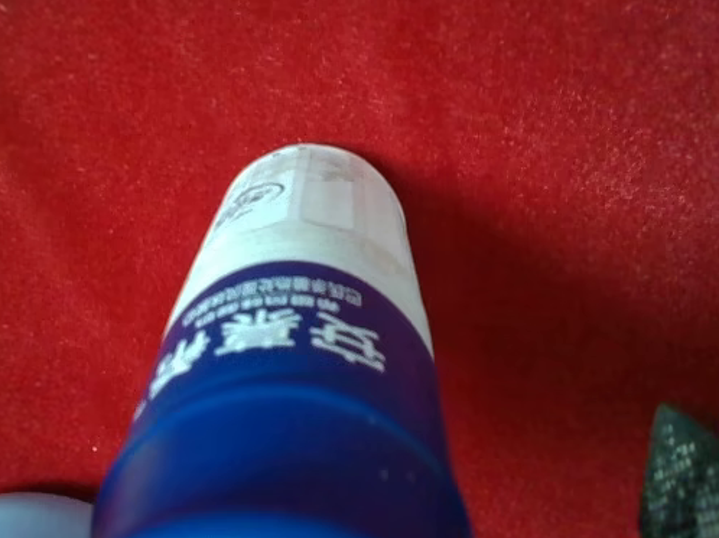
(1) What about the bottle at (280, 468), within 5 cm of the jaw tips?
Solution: yes
